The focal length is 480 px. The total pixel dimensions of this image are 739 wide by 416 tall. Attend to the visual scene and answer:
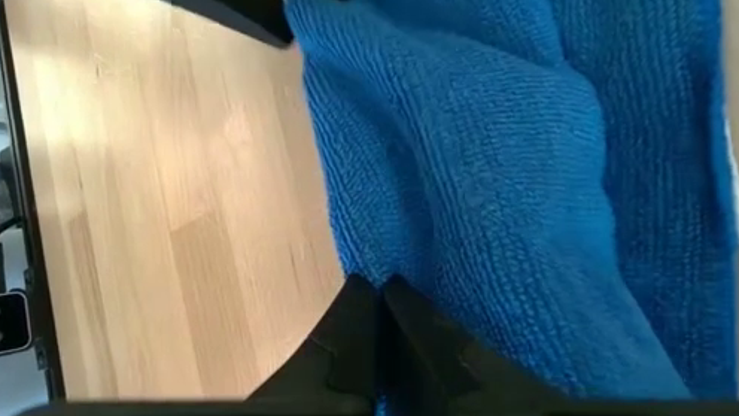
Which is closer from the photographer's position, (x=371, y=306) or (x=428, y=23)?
(x=371, y=306)

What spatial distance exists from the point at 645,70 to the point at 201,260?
19.0 cm

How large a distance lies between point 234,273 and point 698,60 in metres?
0.175

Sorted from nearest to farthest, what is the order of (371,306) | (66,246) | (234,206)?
(371,306) → (234,206) → (66,246)

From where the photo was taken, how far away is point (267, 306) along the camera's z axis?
0.195m

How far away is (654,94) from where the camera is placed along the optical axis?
0.333ft

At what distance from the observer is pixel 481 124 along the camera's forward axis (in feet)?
0.322

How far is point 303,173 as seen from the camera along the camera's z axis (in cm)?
18.0

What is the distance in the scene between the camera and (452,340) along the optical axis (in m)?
0.073

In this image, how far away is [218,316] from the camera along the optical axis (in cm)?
21.7

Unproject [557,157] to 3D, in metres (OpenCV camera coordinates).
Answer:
(0.036, -0.010, 0.097)

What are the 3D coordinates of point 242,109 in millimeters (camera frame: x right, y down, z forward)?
(-54, -41, 202)

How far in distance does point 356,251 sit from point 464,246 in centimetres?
2.3

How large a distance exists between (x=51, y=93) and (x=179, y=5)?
0.888ft

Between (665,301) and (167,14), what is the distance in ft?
0.786

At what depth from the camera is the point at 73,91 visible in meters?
0.316

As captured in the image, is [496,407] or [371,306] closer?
[496,407]

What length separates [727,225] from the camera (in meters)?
0.097

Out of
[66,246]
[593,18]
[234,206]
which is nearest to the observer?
[593,18]

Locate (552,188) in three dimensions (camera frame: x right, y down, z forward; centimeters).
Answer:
(3.5, -0.4, 9.5)

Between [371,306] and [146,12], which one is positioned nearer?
[371,306]

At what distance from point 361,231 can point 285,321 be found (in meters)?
0.098

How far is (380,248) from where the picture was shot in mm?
102
